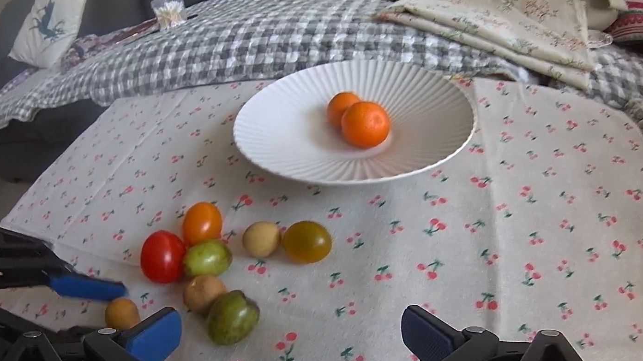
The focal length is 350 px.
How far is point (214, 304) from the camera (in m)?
0.200
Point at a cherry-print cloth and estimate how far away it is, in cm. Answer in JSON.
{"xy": [537, 229], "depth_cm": 20.6}
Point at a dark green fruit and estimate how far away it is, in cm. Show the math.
Location: (235, 315)
Endpoints: (212, 304), (248, 334)
Size in the image = sqrt((248 - 212)^2 + (334 - 304)^2) = 47 px
Actual size: about 2.8 cm
Distance from the camera = focal length * actual size / size in the image = 350 * 2.8 / 47 = 20.9 cm
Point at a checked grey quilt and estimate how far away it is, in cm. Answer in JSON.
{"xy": [263, 34], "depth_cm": 44.9}
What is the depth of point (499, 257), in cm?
20.0
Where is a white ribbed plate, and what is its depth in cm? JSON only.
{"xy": [283, 132], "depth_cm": 31.6}
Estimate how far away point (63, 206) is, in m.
0.352
